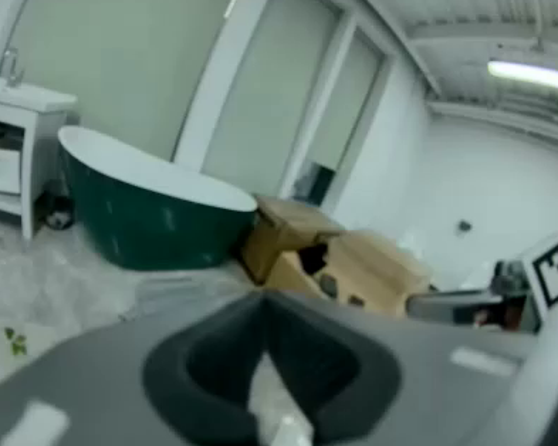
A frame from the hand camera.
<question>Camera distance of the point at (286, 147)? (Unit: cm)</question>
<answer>192.9 cm</answer>
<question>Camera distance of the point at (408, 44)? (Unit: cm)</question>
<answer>165.7 cm</answer>
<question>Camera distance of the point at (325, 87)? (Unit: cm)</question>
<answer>166.3 cm</answer>
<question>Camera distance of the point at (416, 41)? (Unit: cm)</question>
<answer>154.3 cm</answer>
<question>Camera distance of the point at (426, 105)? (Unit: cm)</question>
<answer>253.2 cm</answer>
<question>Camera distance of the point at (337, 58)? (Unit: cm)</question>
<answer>156.9 cm</answer>
